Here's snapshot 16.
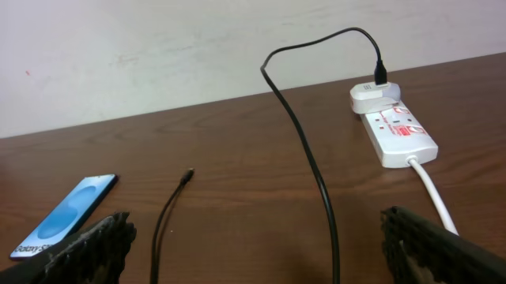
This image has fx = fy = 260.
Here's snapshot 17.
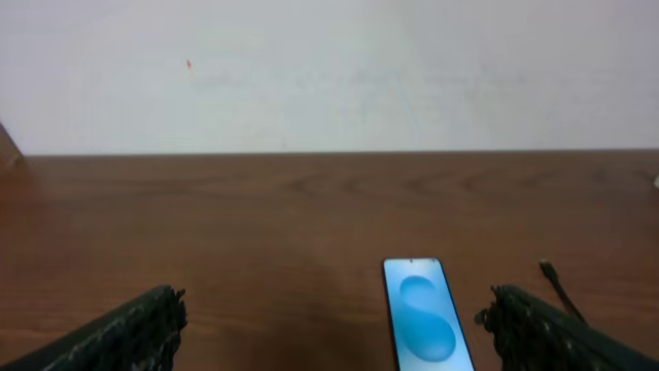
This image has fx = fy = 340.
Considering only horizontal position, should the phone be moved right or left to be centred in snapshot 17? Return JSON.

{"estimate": "left"}

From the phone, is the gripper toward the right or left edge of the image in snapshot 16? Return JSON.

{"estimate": "right"}

